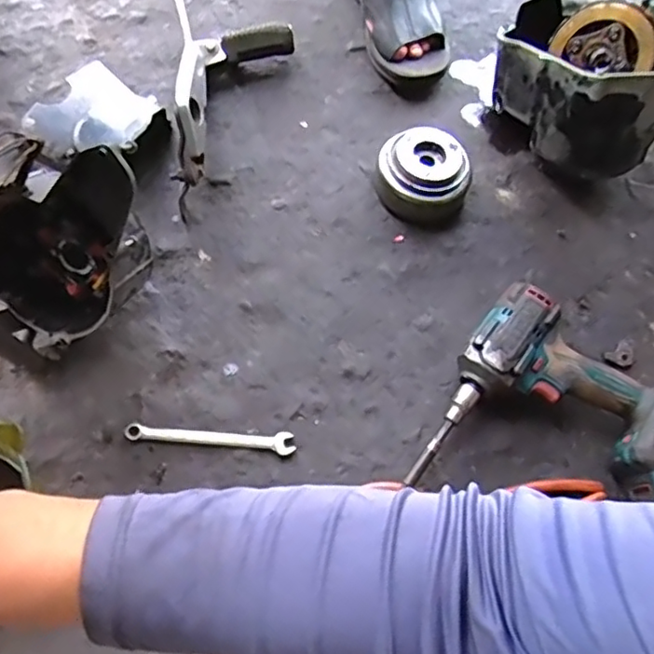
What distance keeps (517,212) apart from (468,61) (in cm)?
25.2

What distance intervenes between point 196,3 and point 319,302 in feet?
1.607

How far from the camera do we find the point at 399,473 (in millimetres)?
582

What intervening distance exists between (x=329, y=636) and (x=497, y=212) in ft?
1.808

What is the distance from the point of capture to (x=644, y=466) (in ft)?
1.794

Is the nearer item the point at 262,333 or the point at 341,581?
the point at 341,581

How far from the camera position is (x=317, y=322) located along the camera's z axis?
635 millimetres

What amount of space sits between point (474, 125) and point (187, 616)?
673 mm

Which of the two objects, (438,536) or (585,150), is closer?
(438,536)

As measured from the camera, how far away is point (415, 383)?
24.40 inches

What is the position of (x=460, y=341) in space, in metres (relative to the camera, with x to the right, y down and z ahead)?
(0.141, 0.015, 0.635)

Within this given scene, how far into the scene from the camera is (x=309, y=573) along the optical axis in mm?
267

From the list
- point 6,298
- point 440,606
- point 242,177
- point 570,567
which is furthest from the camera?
point 242,177

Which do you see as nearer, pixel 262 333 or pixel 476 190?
pixel 262 333

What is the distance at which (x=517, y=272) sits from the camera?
672mm

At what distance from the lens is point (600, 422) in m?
0.599

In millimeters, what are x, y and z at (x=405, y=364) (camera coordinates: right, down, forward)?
(82, 39, 626)

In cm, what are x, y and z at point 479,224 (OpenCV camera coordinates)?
(17.7, -11.9, 69.6)

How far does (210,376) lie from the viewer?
608mm

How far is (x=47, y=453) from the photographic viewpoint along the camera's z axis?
56.2 cm

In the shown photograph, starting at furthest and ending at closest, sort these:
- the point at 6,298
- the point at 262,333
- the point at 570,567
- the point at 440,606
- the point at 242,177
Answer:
the point at 242,177 → the point at 262,333 → the point at 6,298 → the point at 440,606 → the point at 570,567

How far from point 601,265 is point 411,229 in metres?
0.219

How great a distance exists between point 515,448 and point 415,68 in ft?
1.581
